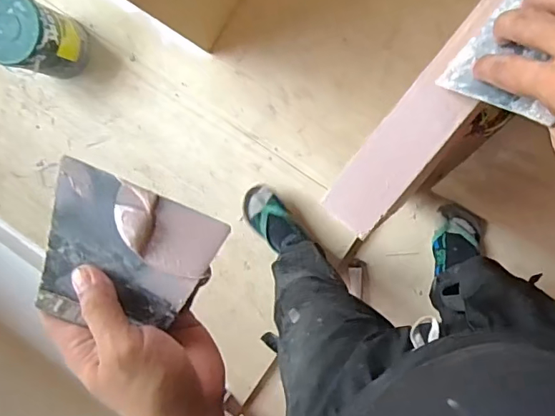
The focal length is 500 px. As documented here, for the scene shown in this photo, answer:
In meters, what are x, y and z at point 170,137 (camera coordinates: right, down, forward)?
(-0.293, -0.195, 1.405)

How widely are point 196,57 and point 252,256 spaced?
529mm

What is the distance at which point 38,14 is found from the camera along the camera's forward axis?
44.65 inches

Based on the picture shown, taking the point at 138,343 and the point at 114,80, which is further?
the point at 114,80

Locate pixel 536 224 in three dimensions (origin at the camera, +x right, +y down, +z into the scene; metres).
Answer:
(0.639, 0.040, 1.178)

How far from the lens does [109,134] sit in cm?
141.2

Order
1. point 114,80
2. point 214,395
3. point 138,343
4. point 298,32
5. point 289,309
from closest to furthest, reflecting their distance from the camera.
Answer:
1. point 138,343
2. point 214,395
3. point 289,309
4. point 298,32
5. point 114,80

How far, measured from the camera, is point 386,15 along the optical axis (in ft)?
3.947

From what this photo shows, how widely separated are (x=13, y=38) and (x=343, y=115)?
77.6 cm

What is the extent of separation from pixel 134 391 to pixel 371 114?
109.9 cm

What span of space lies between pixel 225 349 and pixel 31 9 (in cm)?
91.5

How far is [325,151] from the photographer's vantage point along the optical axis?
51.11 inches

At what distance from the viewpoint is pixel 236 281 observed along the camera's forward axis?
1300mm

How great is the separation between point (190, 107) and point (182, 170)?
0.189m

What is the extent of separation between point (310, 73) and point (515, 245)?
0.671 m

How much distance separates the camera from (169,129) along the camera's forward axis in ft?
4.577

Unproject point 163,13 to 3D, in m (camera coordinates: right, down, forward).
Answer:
(-0.222, -0.383, 1.005)

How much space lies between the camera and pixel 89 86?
1.348m

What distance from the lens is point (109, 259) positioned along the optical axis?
1.077 feet

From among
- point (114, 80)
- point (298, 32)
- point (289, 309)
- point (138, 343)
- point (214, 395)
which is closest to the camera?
point (138, 343)

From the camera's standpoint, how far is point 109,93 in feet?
4.476

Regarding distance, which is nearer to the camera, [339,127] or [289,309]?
[289,309]

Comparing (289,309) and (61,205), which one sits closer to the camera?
(61,205)
